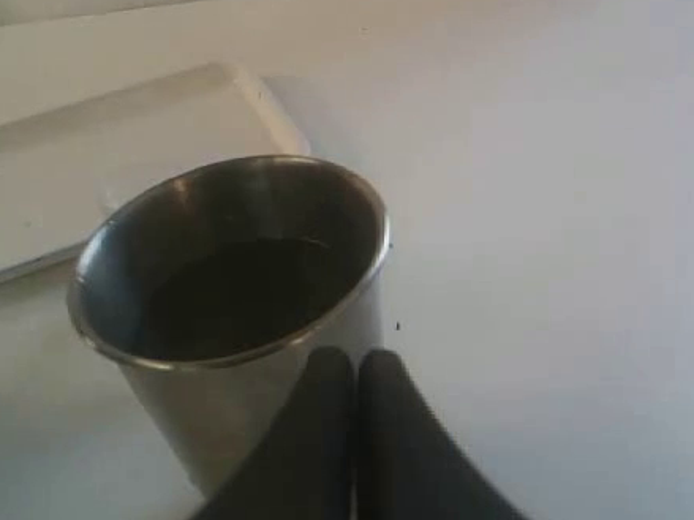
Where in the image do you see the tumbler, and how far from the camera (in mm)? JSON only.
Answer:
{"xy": [237, 286], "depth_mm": 262}

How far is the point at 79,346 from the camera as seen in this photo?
0.383 meters

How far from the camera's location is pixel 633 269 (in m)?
0.363

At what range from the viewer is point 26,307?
41.2 cm

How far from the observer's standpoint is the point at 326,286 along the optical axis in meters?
0.257

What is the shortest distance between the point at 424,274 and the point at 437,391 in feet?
0.242

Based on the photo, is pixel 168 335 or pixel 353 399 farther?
pixel 168 335

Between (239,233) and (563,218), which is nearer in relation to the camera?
(239,233)

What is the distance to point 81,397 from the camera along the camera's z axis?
35.6cm

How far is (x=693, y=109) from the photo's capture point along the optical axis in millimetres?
455

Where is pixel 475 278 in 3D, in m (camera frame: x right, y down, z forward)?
(0.061, 0.009, 0.374)

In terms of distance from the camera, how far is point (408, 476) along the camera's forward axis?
83 millimetres

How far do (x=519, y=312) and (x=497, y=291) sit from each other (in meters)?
0.016

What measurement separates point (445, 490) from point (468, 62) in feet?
1.640

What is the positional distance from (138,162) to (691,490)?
37.3 cm

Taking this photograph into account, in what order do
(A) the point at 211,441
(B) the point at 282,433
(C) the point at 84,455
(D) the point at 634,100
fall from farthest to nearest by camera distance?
(D) the point at 634,100
(C) the point at 84,455
(A) the point at 211,441
(B) the point at 282,433

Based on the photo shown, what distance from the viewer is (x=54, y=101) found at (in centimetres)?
60.7

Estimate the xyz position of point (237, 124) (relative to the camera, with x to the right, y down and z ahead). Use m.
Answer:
(-0.074, -0.093, 0.527)
